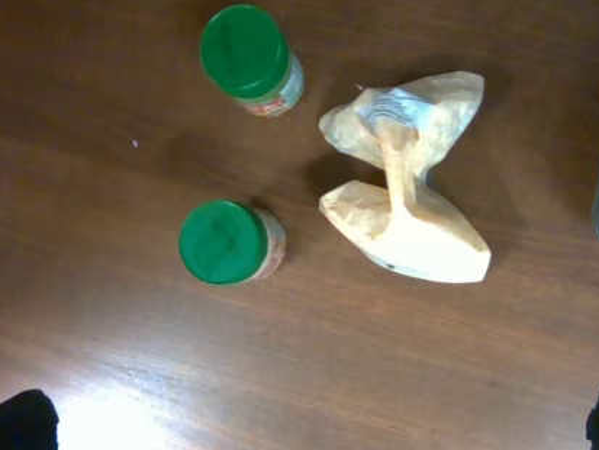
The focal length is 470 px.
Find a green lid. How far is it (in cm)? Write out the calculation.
Position in the image: (224, 232)
Edge pixels: (180, 242), (267, 242)
Size in pixels = 267 - 180 = 87 px
True size ~ 6.7 cm
Depth = focal length * true size / size in pixels = 470 * 6.7 / 87 = 36.2 cm
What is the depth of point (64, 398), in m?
0.47
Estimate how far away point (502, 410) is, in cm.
41.1
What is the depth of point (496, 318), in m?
0.41
